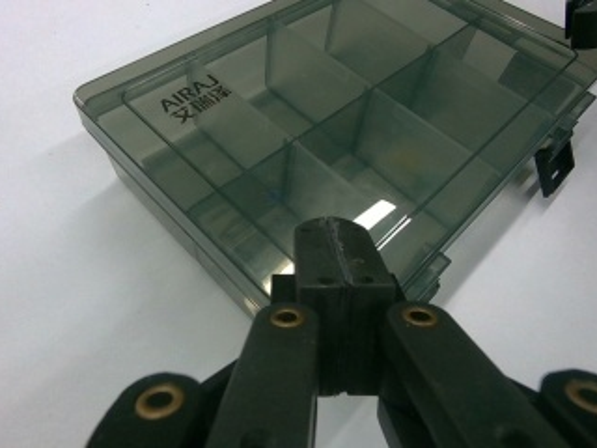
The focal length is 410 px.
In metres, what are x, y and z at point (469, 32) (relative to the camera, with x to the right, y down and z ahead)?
(0.090, -0.101, 0.213)

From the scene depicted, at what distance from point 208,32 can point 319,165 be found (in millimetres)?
89

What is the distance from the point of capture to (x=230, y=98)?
16.1cm

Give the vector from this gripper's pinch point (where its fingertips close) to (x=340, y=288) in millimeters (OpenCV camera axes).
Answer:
(-1, 5, -36)

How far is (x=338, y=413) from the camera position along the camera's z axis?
0.465 feet

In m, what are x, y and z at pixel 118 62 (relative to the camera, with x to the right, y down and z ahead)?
(-0.102, -0.092, 0.228)

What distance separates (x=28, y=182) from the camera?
17.9cm

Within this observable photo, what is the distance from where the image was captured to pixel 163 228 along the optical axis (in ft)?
0.572

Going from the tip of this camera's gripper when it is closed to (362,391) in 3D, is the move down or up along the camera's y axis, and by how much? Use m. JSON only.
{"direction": "down", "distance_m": 0.026}

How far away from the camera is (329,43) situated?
23.7 cm

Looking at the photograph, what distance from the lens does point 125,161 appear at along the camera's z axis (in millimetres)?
142

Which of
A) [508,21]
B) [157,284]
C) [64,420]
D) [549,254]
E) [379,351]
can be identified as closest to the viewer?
[379,351]

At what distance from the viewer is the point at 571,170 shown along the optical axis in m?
0.202

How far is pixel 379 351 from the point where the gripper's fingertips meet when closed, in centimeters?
3.9

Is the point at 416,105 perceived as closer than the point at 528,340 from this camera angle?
No

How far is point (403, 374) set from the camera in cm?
6.4

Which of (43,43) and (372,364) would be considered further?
(43,43)

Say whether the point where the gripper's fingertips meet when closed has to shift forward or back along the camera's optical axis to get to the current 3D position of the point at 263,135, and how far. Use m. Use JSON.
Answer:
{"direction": "forward", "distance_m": 0.045}

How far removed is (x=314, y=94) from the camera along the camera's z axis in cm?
20.1

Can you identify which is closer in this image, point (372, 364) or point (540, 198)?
point (372, 364)

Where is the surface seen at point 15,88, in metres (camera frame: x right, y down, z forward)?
(-0.148, -0.071, 0.208)

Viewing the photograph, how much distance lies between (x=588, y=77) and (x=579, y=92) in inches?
0.61

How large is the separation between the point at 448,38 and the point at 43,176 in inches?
7.97

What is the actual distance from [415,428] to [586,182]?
0.691ft

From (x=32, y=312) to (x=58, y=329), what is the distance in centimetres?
1.3

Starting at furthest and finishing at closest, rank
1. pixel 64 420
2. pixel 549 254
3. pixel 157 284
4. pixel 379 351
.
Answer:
pixel 549 254
pixel 157 284
pixel 64 420
pixel 379 351
